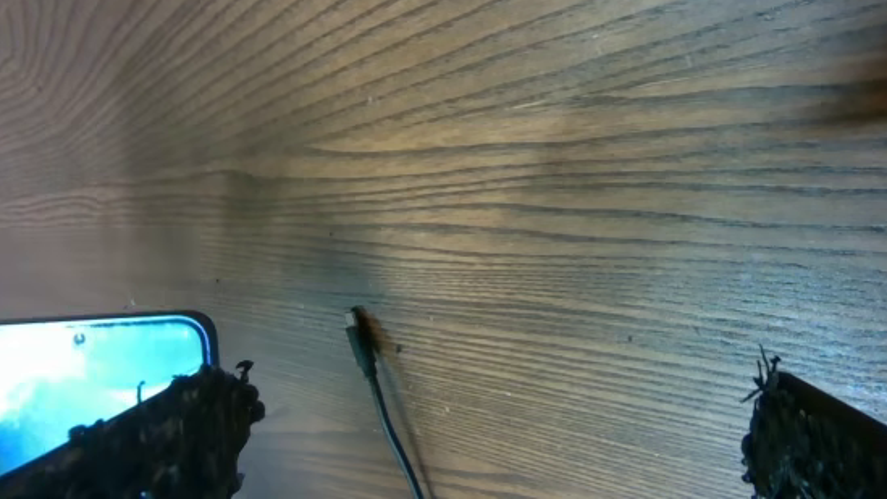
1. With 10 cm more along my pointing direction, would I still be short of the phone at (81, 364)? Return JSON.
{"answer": false}
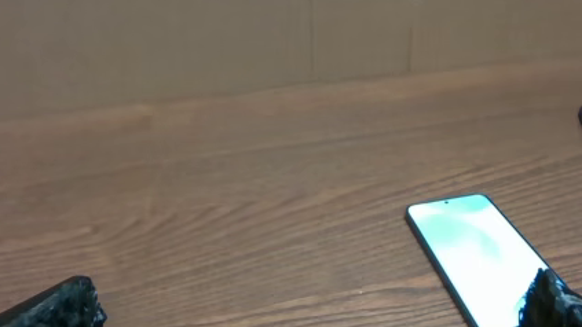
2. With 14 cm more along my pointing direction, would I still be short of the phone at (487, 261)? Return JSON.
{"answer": true}
